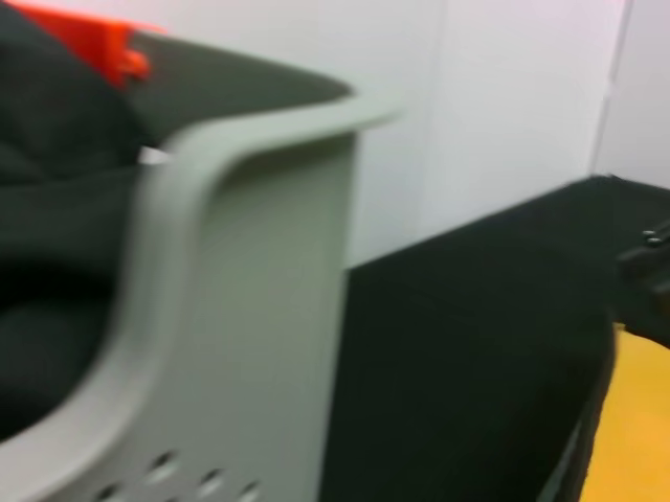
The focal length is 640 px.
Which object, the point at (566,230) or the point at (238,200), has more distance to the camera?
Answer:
The point at (566,230) is deeper.
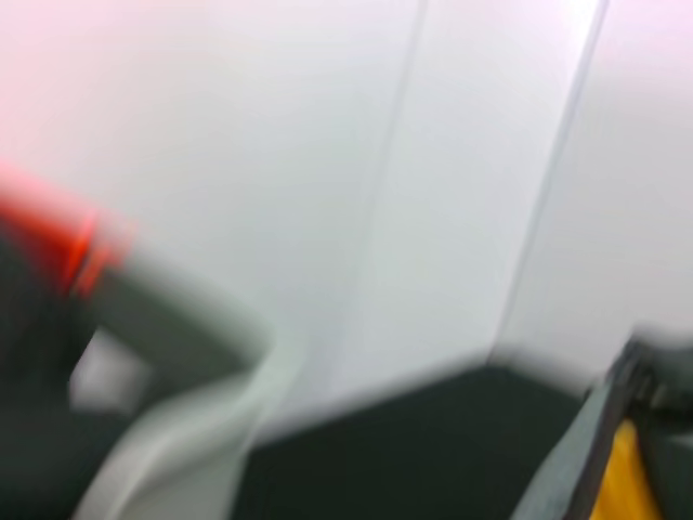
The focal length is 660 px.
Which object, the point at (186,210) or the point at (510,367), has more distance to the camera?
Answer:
The point at (510,367) is deeper.
